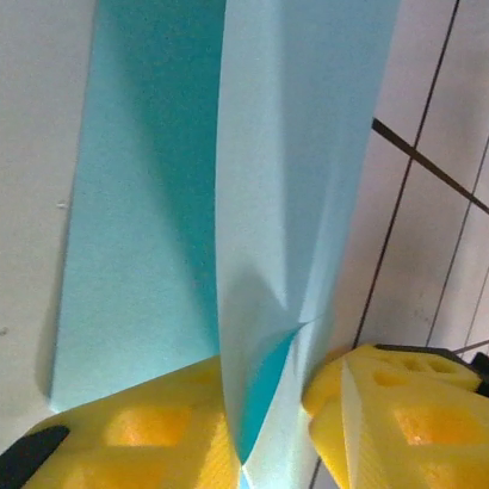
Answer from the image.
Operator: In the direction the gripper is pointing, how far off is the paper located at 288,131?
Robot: 4.8 cm
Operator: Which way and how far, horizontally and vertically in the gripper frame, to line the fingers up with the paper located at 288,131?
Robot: 0.1 cm to the left and 3.5 cm up
